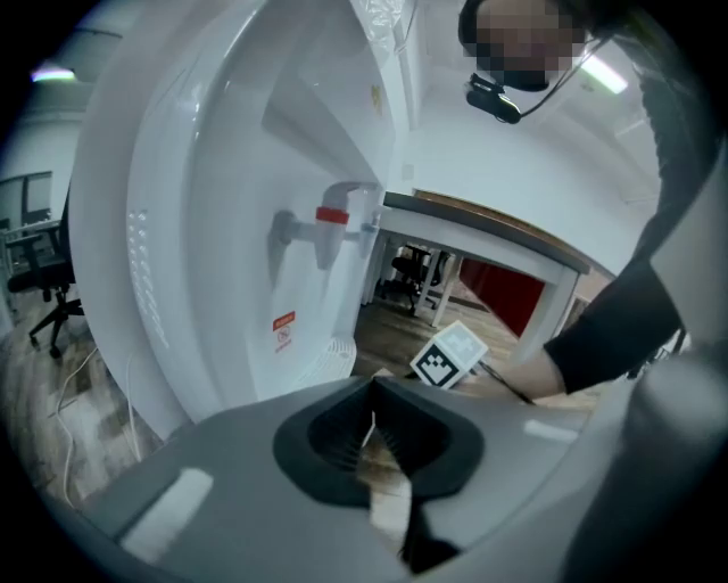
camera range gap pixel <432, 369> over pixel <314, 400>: 0.14 m
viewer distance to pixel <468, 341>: 0.21 m
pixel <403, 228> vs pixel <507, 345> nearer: pixel <403, 228>
